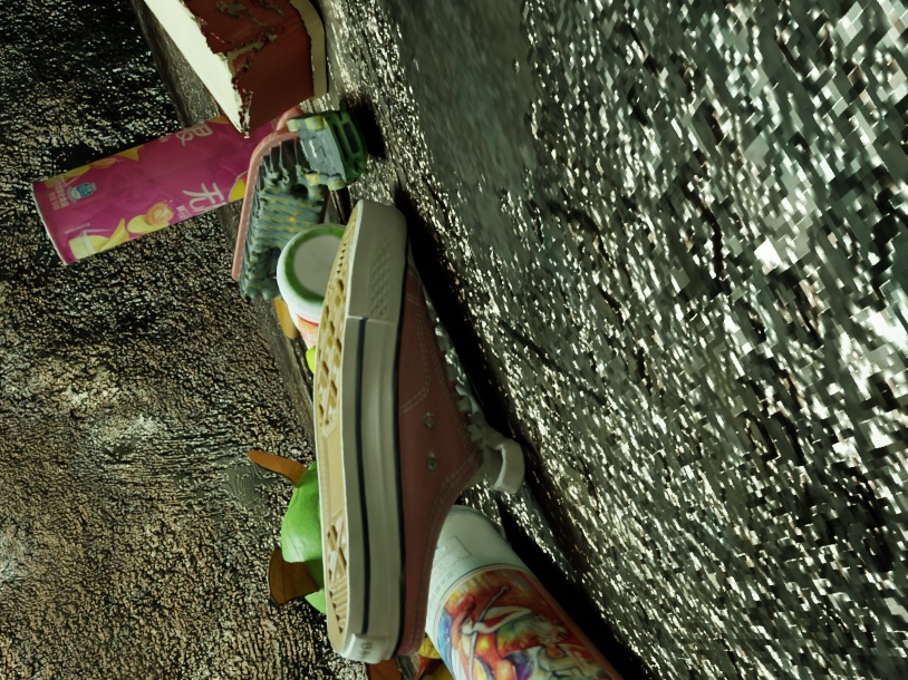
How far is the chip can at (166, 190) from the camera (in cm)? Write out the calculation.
Edge pixels: (40, 216), (270, 131)
Real size parallel to the image plane ≈ 19.4 cm
Size in the image = √((270 − 40)² + (216 − 131)²) = 245 px
Focal length ≈ 1020 px
Distance = focal length × real size ÷ size in the image = 1020 × 19.4 ÷ 245 = 80.8 cm
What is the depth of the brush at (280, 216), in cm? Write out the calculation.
Edge pixels: (297, 109), (265, 299)
Real size parallel to the image plane ≈ 14.0 cm
Size in the image = √((297 − 265)² + (299 − 109)²) = 193 px
Distance = focal length × real size ÷ size in the image = 1020 × 14.0 ÷ 193 = 74.0 cm
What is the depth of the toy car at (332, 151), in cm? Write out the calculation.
Edge pixels: (318, 112), (342, 188)
Real size parallel to the image plane ≈ 4.5 cm
Size in the image = √((342 − 318)² + (188 − 112)²) = 80 px
Distance = focal length × real size ÷ size in the image = 1020 × 4.5 ÷ 80 = 57.4 cm
